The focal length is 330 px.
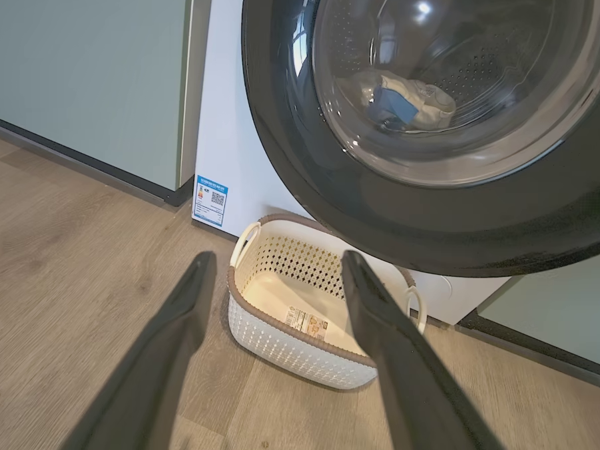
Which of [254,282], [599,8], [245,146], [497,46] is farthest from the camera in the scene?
[254,282]

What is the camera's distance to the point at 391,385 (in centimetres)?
6.9

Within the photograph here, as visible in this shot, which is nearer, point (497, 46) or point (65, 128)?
point (497, 46)

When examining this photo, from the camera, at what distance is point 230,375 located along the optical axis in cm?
52.9

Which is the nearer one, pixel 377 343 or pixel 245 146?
pixel 377 343

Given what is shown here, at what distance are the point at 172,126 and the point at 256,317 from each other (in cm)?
37.4

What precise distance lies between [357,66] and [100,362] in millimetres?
593

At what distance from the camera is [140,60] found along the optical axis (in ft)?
1.659

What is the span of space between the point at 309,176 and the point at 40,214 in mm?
594

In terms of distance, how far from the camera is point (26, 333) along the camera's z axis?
49.3cm

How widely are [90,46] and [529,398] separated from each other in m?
1.040

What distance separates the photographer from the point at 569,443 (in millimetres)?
612

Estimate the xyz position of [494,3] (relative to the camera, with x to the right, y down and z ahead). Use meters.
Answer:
(0.220, -0.250, 0.360)

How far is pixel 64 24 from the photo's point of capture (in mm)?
495

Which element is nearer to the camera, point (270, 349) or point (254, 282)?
point (270, 349)

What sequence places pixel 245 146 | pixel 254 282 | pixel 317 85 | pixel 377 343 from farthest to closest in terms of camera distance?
pixel 254 282 > pixel 245 146 > pixel 317 85 > pixel 377 343

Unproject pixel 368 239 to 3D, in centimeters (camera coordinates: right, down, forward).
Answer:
(9.7, 2.1, 47.2)

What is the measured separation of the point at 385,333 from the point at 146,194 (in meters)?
0.811

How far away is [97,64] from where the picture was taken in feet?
1.734

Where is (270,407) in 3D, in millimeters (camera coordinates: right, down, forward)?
(-47, 284, 511)

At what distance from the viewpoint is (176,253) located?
0.676 m

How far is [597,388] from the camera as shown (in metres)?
0.730

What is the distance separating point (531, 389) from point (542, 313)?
0.603 feet
